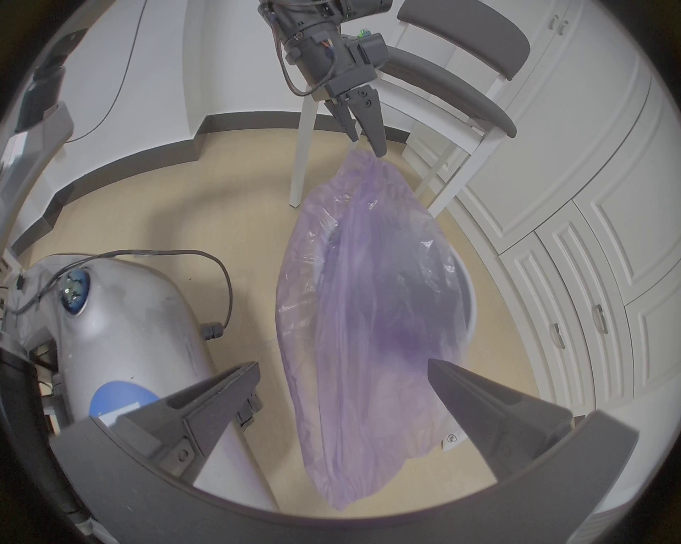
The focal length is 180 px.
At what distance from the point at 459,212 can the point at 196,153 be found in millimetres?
1156

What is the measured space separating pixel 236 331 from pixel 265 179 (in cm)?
49.3

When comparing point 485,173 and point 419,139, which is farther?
point 419,139

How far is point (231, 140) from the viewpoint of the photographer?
64.7cm

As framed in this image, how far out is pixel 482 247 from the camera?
0.682 metres

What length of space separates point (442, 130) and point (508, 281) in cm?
69.0

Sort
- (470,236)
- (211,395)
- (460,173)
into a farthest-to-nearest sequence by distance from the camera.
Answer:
1. (470,236)
2. (460,173)
3. (211,395)

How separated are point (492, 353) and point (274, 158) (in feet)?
3.526

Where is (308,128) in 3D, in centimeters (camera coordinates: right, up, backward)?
(-7.0, 31.8, -33.8)

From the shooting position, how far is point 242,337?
12.96 inches

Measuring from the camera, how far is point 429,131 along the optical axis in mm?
744

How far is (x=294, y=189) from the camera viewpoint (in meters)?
0.480

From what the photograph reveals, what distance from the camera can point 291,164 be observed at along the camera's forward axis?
0.641m

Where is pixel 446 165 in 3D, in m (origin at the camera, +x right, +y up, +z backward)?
(0.508, 0.513, -0.726)

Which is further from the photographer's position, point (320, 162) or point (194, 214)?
point (320, 162)

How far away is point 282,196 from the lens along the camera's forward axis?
542mm

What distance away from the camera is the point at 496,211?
57.9cm

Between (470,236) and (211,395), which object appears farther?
(470,236)

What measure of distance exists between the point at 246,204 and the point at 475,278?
2.780ft

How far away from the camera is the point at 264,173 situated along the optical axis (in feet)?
1.883

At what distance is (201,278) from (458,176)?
57.0cm

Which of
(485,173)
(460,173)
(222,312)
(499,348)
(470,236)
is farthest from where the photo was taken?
(470,236)

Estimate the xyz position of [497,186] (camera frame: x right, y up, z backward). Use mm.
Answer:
(619, 340, -545)
